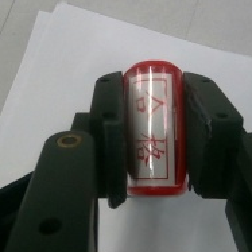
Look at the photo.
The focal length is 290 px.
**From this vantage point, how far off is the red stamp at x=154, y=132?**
~10.1 cm

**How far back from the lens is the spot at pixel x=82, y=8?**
~14.6 cm

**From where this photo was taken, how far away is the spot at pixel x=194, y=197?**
~12.3 cm

